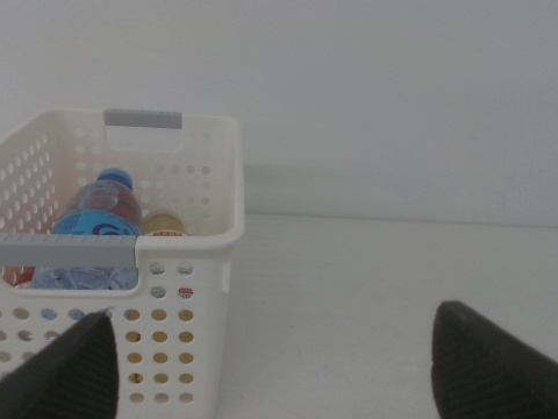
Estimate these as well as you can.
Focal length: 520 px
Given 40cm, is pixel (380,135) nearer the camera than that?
no
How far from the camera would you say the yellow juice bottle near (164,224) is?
~48.1cm
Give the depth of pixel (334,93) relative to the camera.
~59.2cm
